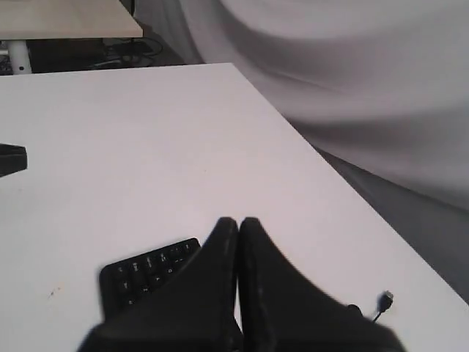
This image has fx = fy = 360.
**Question:** You're looking through the wrist camera. How would you move to aim straight at the keyboard located at (143, 272)?
A) left by 122 mm, up by 242 mm
B) right by 122 mm, down by 242 mm
C) right by 122 mm, up by 242 mm
D) left by 122 mm, down by 242 mm
**Answer:** D

**Question:** In gripper-forward terms, how far away is the keyboard located at (143, 272) from the tips?
A) 187 mm
B) 112 mm
C) 313 mm
**Answer:** C

